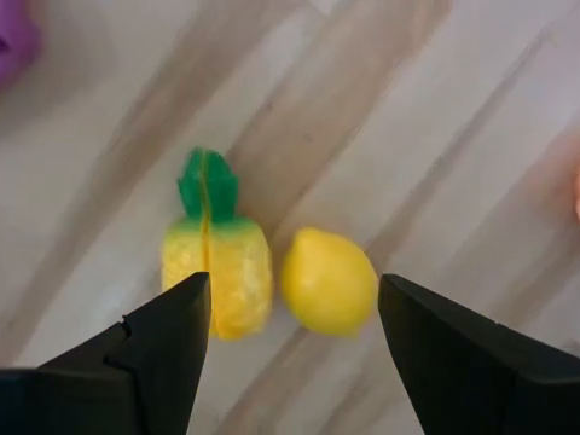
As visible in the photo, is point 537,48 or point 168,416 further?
point 537,48

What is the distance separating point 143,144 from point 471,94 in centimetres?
20.8

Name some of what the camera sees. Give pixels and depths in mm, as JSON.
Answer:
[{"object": "yellow lemon", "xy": [328, 279], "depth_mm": 203}]

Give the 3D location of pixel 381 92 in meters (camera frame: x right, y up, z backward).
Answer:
(0.055, 0.076, -0.243)

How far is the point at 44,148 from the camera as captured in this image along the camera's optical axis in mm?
197

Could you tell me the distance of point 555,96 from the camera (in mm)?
281

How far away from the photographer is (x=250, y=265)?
19.0 cm

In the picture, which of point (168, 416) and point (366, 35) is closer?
point (168, 416)

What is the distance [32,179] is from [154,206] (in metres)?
0.065

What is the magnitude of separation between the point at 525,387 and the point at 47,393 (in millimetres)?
62

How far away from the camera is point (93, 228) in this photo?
217 mm

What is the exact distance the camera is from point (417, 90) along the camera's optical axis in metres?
0.250

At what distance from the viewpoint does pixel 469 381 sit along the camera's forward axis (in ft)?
0.230

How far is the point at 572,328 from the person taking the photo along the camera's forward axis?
349 mm

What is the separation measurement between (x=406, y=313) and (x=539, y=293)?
0.303 meters

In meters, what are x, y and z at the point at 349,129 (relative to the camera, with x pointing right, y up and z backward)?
(0.036, 0.054, -0.245)

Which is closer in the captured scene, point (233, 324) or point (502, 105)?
point (233, 324)

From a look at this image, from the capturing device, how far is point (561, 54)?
0.894 feet
